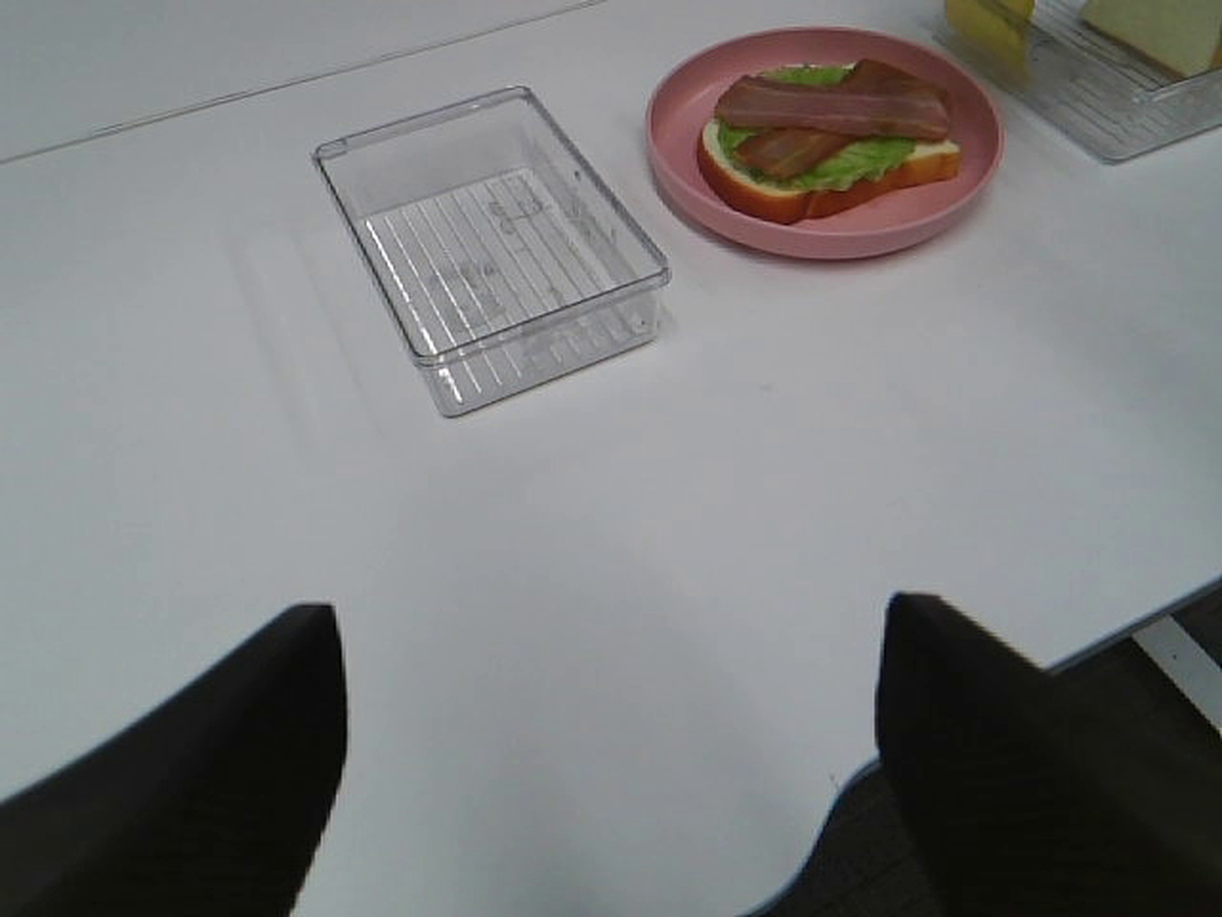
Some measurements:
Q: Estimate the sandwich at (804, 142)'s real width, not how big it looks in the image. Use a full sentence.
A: Width-wise, the sandwich at (804, 142) comes in at 5.9 in.
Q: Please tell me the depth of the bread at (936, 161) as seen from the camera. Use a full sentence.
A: Along the camera's viewing axis, the bread at (936, 161) is 21.7 in out.
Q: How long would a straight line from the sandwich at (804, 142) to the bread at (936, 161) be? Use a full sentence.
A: The 3D distance between the sandwich at (804, 142) and the bread at (936, 161) comes to 3.1 in.
